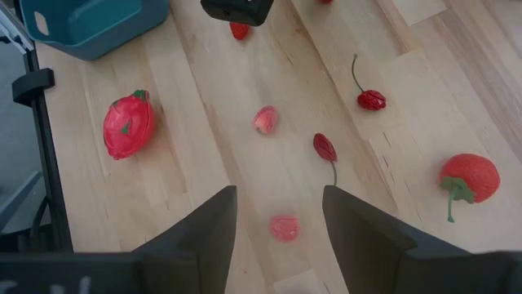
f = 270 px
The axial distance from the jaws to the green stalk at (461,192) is 88 millimeters.
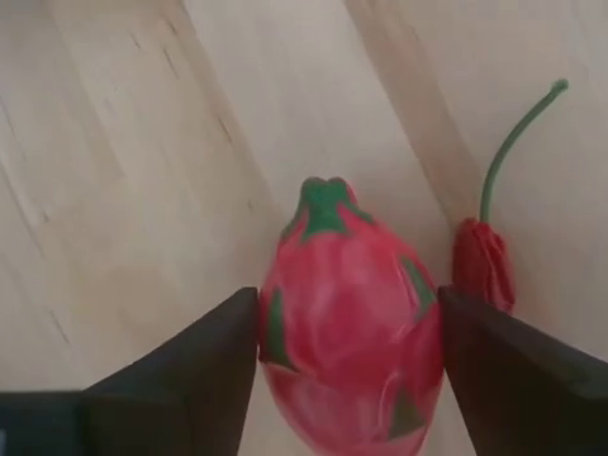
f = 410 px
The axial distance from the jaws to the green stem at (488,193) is 19 millimeters.
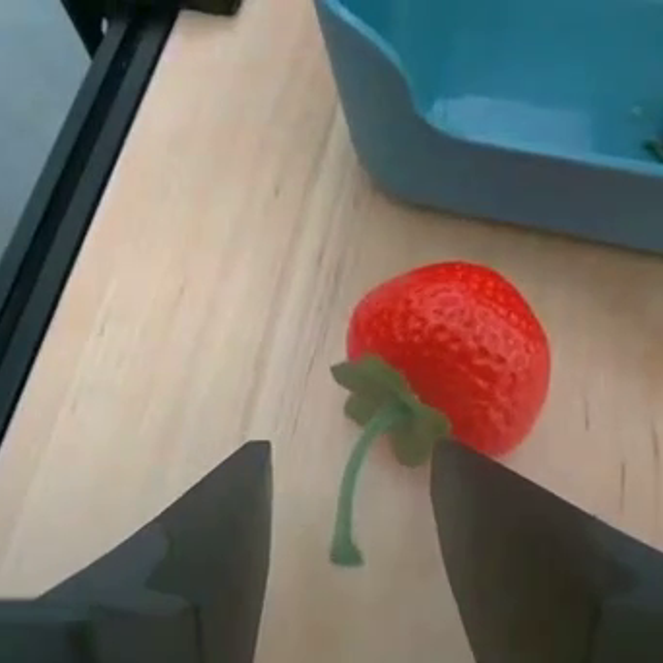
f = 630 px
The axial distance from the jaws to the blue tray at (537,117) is 81 millimeters.
